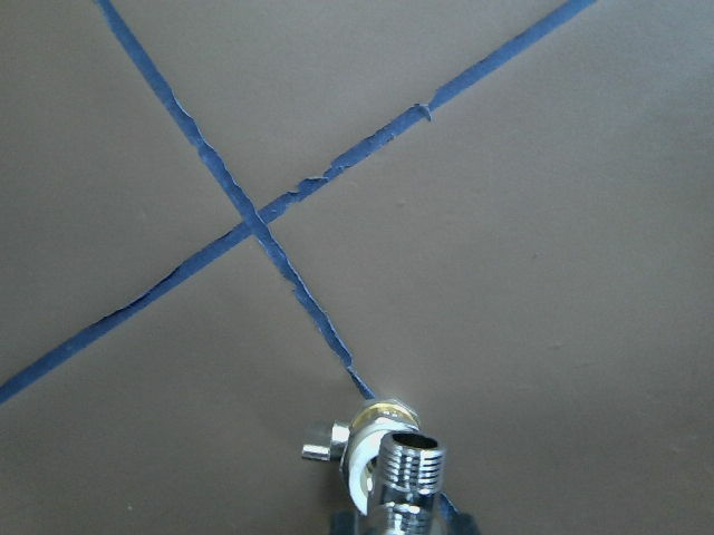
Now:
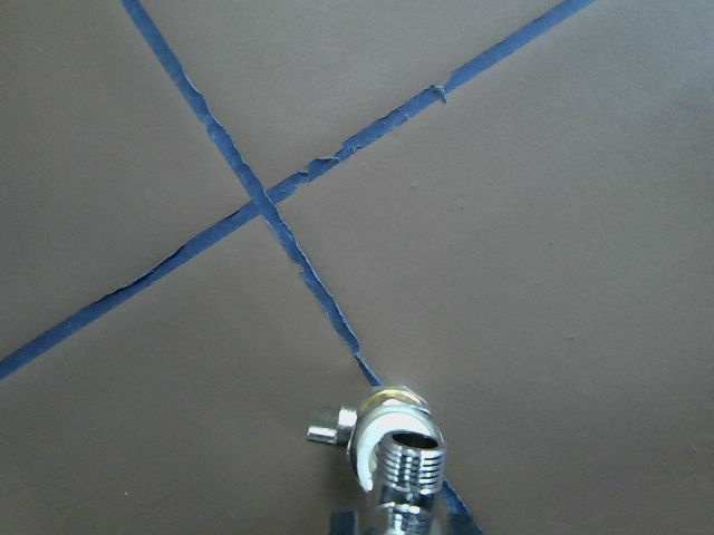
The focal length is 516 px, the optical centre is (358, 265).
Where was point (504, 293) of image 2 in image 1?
[491, 306]
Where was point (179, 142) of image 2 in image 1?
[171, 165]
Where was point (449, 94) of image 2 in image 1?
[433, 112]
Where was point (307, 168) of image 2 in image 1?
[297, 188]
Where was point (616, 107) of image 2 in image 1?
[596, 121]
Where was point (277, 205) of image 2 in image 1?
[268, 225]
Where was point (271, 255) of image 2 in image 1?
[264, 274]
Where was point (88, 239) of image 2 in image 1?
[86, 262]
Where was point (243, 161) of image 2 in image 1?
[234, 182]
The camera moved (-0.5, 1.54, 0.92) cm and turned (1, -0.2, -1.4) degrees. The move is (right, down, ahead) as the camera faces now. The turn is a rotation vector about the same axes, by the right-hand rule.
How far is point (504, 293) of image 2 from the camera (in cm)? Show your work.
In image 1: (491, 306)
Lens distortion: small
With the camera's turn undone = (491, 306) rotated by (-1, 0.2, 1.4) degrees = (492, 318)
Parallax in y = 318 − 293 = 25 px
Pixels from centre = 318 − 265 = 53 px
Depth = (focal length × move down − pixels from centre × move ahead) / parallax = (516 × 1.54 − 53 × 0.92) / 25 = (794.64 − 48.76) / 25 = 745.88 / 25 = 29.8 cm
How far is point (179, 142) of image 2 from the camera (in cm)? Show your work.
In image 1: (171, 165)
Lens distortion: small
With the camera's turn undone = (171, 165) rotated by (-1, 0.2, 1.4) degrees = (176, 170)
Parallax in y = 170 − 142 = 28 px
Pixels from centre = 170 − 265 = -95 px
Depth = (focal length × move down − pixels from centre × move ahead) / parallax = (516 × 1.54 − (-95) × 0.92) / 28 = (794.64 − (-87.4)) / 28 = 882.04 / 28 = 31.5 cm
